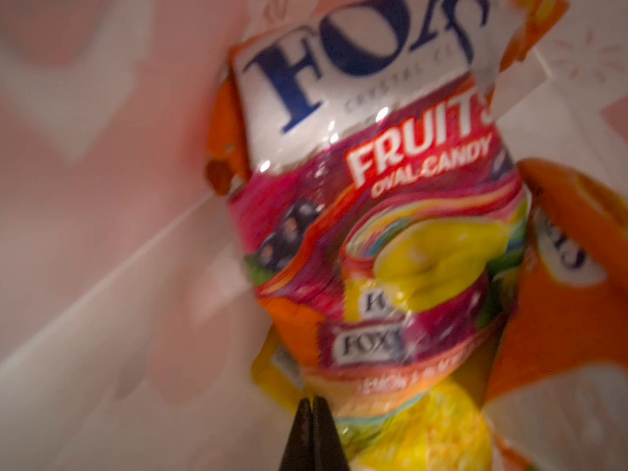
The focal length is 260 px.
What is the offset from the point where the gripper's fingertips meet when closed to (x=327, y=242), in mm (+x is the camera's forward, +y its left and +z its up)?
(-11, -6, 56)

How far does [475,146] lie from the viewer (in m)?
0.082

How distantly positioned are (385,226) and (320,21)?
0.177ft

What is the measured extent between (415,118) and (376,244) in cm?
3.4

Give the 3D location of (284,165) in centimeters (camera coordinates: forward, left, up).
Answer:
(7.2, 0.8, 1.7)

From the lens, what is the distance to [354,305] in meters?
0.083

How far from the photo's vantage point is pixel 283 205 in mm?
75

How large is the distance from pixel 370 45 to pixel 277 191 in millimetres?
43

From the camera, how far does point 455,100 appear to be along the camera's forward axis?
7.6 centimetres

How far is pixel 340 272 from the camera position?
8.1 centimetres

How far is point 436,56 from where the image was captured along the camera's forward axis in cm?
7.5

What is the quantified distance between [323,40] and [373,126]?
2.4 cm

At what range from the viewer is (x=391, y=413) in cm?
8.9

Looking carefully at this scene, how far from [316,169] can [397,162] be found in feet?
0.076

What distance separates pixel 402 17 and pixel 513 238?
0.074m

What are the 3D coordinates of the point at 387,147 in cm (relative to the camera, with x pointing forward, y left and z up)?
(7.5, -2.0, 2.2)

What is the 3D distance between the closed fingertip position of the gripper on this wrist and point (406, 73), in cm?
10.3

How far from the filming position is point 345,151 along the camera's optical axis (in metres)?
0.073

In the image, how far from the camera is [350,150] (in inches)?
2.89

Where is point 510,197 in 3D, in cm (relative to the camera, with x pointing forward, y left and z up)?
(8.9, -6.5, 1.1)
